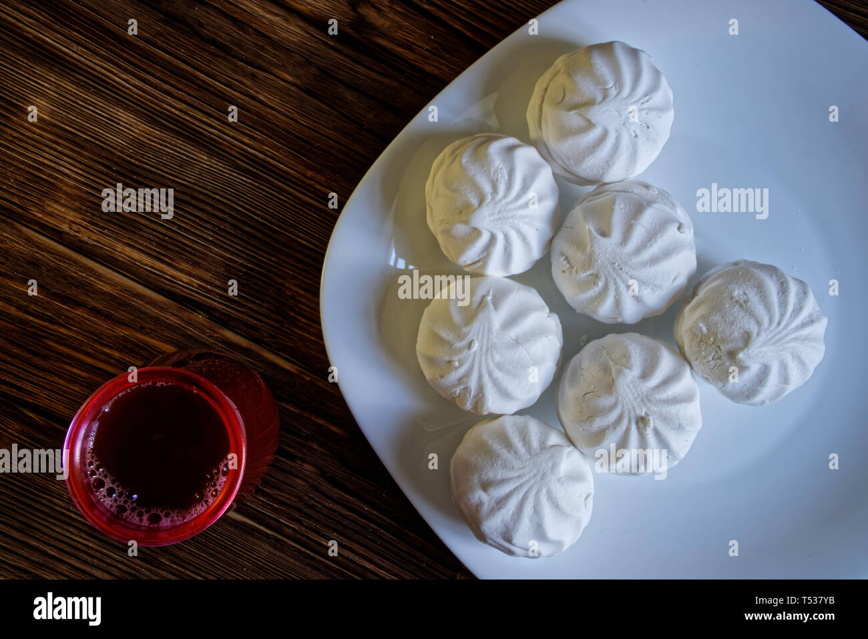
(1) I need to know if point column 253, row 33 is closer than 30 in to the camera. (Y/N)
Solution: Y
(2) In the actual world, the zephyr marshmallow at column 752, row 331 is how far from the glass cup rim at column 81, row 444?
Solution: 9.7 in
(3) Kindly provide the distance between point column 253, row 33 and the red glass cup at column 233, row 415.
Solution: 6.5 in
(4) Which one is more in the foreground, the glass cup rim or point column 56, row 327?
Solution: the glass cup rim
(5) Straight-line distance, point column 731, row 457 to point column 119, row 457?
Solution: 9.7 in
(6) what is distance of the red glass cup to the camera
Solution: 11.0 in
